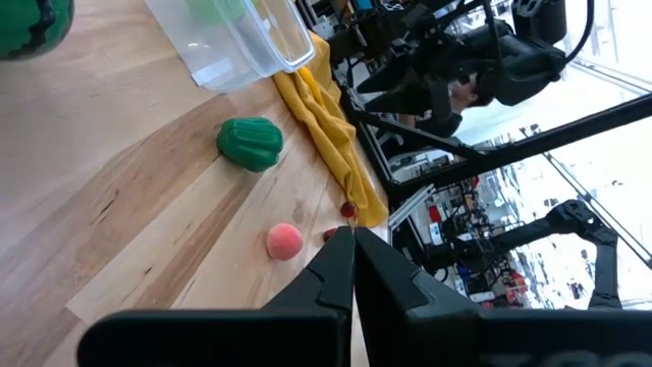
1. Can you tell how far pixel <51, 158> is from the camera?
Looks like 16.4 cm.
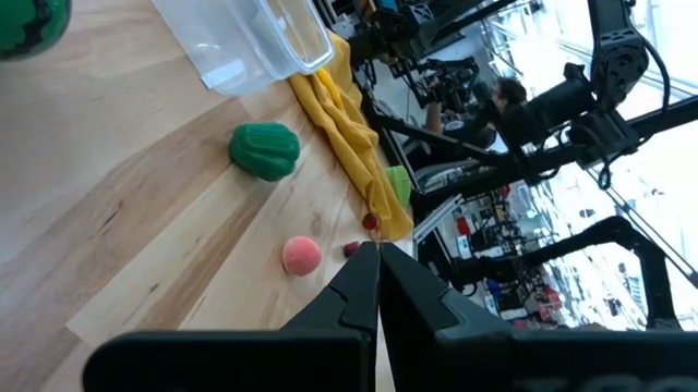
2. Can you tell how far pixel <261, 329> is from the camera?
Looks like 25.5 cm.
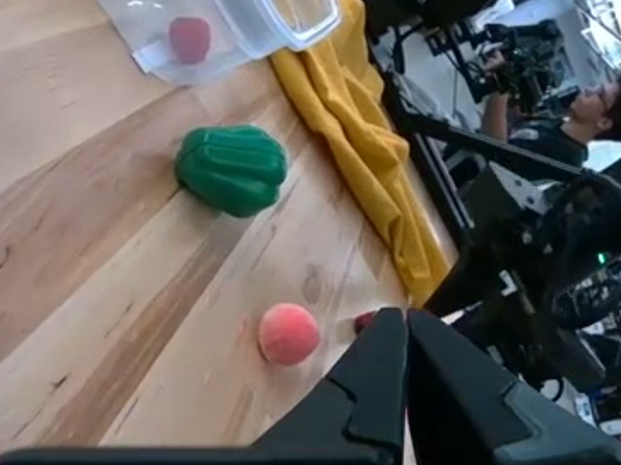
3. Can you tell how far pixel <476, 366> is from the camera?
Looks like 7.6 cm.
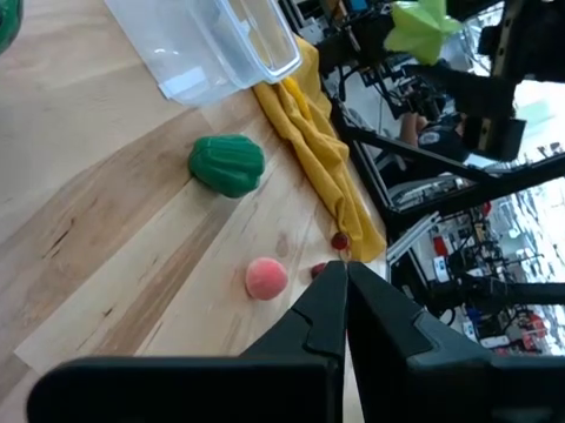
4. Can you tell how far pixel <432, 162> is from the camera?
Looks like 74.2 cm.
